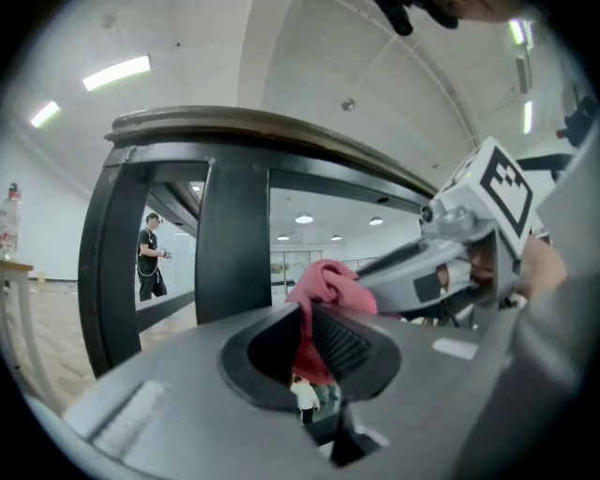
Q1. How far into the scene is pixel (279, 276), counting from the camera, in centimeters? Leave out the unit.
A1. 706.2

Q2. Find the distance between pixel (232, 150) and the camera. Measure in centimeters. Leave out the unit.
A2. 13.5

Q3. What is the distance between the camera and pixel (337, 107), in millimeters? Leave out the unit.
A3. 1628

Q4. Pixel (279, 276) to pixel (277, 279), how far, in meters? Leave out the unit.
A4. 0.241

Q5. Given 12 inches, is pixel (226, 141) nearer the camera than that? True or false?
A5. true

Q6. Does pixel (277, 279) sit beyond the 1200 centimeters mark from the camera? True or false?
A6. false

